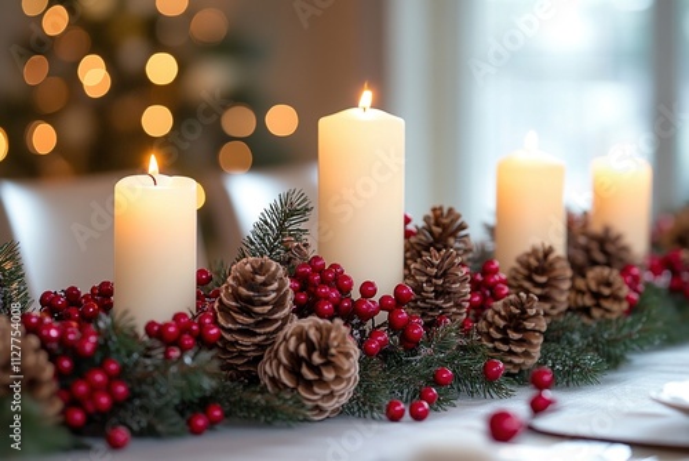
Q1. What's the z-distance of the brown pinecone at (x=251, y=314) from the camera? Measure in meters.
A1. around 1.080 m

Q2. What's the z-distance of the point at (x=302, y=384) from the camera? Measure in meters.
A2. around 1.047 m

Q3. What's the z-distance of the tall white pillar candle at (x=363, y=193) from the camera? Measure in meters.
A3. around 1.176 m

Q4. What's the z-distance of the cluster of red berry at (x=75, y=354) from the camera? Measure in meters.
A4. around 1.004 m

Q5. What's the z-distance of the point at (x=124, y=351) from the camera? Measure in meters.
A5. around 1.008 m

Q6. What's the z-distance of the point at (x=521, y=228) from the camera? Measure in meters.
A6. around 1.371 m

